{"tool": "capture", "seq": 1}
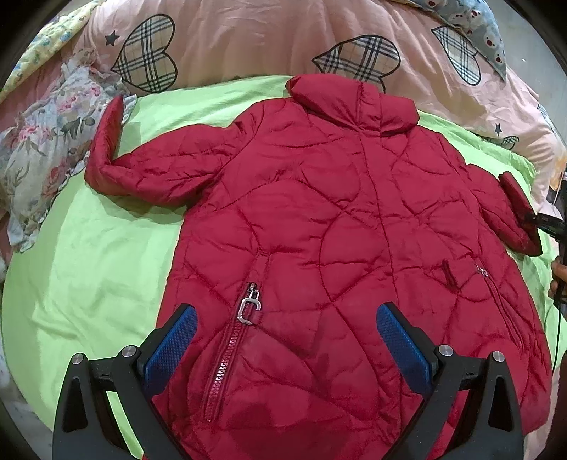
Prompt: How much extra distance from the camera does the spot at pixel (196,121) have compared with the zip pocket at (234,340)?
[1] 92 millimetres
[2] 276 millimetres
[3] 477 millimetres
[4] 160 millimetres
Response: 4

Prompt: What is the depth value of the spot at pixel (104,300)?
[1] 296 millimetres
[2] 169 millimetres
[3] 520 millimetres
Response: 2

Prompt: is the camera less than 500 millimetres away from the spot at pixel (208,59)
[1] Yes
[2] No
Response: 1

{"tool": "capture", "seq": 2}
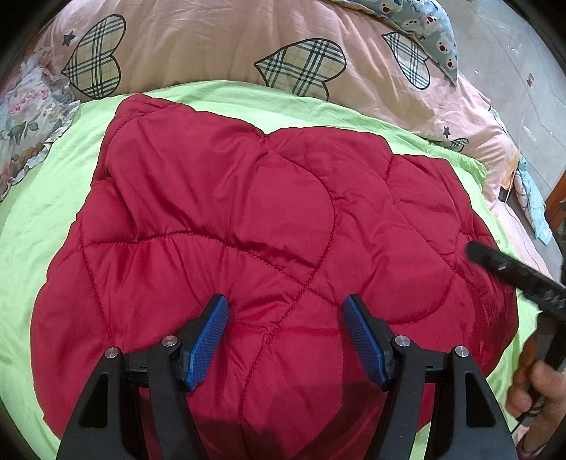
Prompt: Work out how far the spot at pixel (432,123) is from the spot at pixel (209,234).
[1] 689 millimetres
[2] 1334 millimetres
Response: 1

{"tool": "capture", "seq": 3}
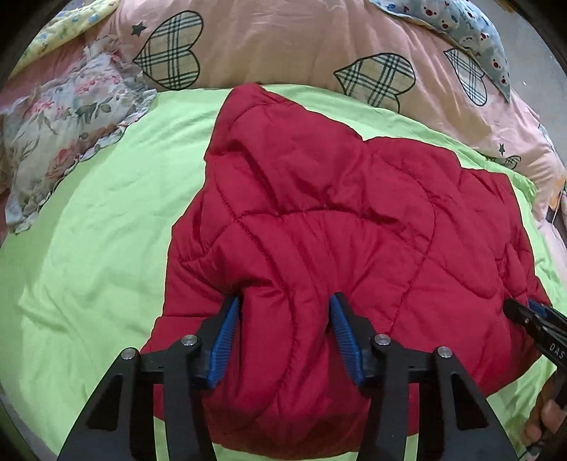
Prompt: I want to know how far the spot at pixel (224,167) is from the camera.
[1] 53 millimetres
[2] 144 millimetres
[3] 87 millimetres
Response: 2

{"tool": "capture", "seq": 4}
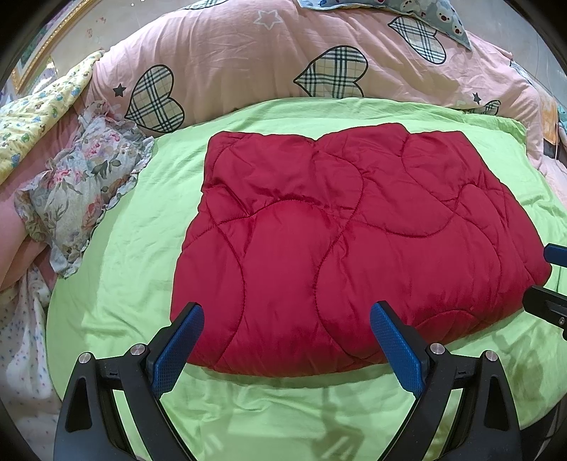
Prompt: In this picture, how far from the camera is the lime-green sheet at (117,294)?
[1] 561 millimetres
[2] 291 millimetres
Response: 2

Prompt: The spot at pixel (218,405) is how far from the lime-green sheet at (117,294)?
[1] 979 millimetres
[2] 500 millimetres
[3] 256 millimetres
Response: 3

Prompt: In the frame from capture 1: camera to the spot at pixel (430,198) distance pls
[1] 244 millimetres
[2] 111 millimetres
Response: 1

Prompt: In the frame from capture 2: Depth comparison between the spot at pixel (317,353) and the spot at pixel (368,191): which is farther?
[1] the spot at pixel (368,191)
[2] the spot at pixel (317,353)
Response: 1

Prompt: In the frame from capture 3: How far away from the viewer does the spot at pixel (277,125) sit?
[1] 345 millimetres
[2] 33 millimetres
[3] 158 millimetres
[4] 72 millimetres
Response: 3

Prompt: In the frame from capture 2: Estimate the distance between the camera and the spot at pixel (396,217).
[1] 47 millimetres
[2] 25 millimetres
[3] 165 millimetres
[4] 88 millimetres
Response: 3

